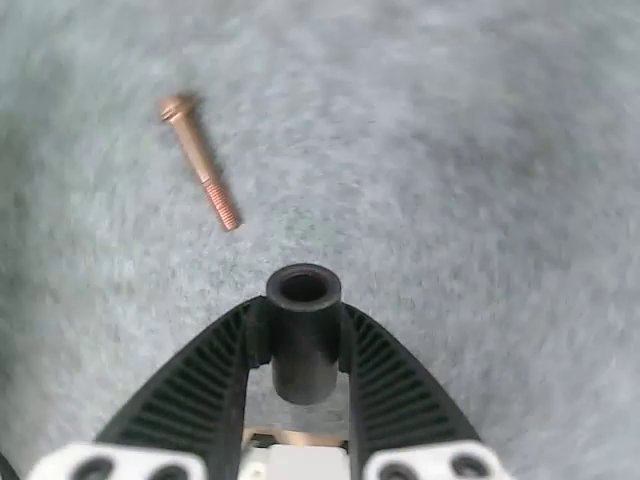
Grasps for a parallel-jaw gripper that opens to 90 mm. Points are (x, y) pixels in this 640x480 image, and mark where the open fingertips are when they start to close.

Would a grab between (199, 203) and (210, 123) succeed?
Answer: No

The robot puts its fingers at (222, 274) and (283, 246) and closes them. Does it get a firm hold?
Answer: No

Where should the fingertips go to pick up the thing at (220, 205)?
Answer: [[177, 175], [233, 157]]

